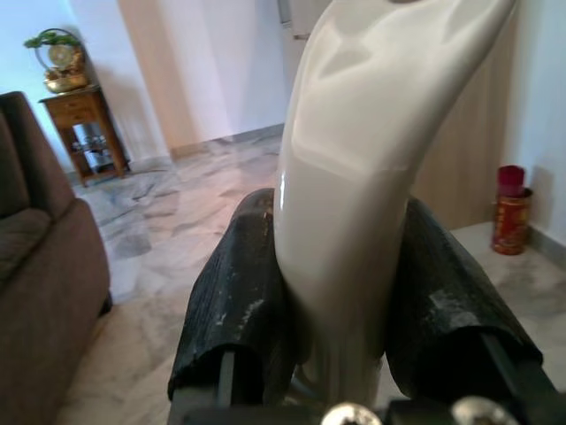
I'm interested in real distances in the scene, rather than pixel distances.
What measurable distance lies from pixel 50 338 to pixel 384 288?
1.10m

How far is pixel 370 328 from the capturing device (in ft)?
0.21

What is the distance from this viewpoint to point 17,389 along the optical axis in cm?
81.9

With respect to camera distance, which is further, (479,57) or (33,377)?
(33,377)

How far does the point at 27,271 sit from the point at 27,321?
4.82 inches

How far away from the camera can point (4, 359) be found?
0.80m

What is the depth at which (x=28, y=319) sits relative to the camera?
2.826 ft

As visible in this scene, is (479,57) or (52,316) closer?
(479,57)

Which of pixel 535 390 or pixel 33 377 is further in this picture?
pixel 33 377

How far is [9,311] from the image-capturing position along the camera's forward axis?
0.82m

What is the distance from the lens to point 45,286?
3.032 feet

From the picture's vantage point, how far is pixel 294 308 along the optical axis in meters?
0.07

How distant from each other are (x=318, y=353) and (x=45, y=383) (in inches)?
42.99

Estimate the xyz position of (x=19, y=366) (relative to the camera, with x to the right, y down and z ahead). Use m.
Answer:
(-0.617, 0.372, 0.828)

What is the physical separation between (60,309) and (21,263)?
16.6 cm

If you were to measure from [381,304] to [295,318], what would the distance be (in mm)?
16

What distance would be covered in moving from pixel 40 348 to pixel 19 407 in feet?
0.41

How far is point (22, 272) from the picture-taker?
2.876 feet

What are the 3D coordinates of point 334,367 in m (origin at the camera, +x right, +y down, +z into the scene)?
(0.010, 0.031, 0.068)

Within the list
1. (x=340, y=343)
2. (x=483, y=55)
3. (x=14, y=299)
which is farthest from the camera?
(x=14, y=299)

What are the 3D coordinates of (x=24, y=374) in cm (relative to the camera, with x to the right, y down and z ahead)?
(-61.1, 39.6, 83.4)

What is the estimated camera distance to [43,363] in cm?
88.0

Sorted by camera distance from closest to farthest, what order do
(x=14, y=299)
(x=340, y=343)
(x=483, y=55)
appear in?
(x=340, y=343) → (x=483, y=55) → (x=14, y=299)
